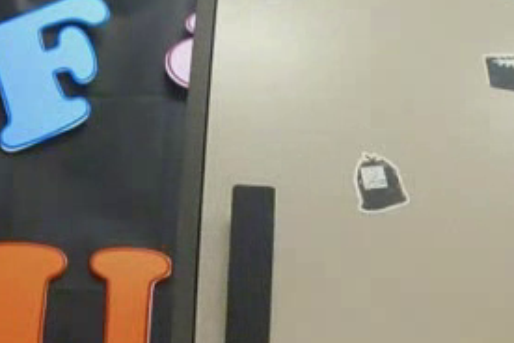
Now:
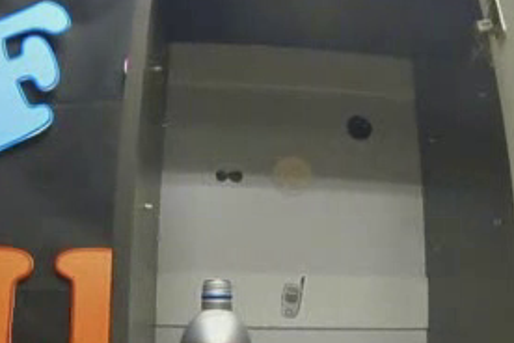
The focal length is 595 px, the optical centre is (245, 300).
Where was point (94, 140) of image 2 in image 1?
[132, 136]
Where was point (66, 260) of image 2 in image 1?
[102, 259]
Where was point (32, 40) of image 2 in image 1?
[69, 30]
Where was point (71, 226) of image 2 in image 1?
[108, 224]
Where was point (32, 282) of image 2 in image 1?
[66, 281]
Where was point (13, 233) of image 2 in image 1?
[47, 230]
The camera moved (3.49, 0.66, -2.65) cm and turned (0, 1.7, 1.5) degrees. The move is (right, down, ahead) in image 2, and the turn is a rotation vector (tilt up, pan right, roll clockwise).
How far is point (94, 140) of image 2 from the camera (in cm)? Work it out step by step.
In image 1: (132, 136)
Lens distortion: too large to triangulate
Depth by eye ≈ 92.3 cm
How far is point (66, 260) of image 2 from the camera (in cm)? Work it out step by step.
In image 1: (102, 259)
Lens distortion: too large to triangulate
Depth by eye ≈ 86.7 cm
